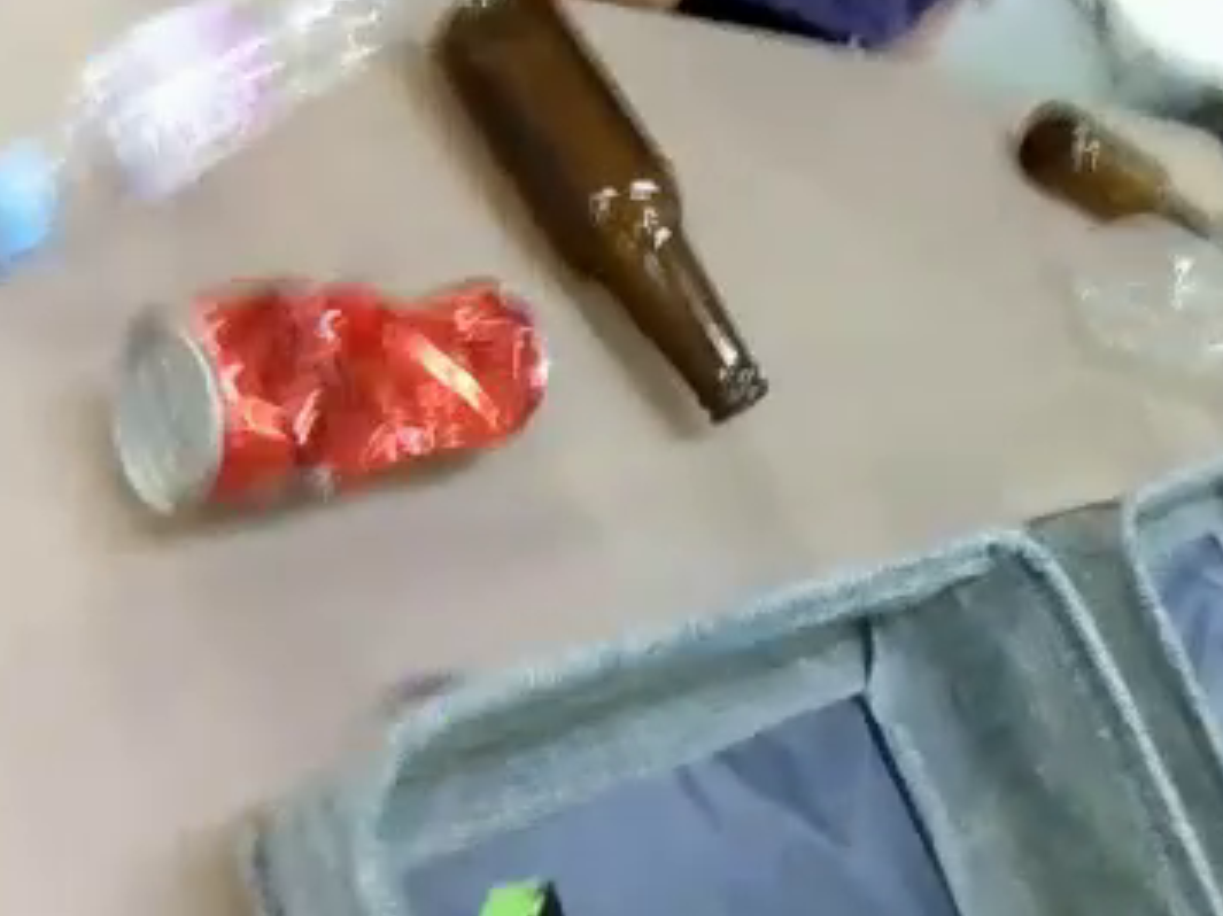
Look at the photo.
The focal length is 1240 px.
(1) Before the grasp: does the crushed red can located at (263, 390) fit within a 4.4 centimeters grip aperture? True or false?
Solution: false
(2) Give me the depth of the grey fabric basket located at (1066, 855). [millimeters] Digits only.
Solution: 446
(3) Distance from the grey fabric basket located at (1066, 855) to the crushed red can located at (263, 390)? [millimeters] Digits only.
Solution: 321
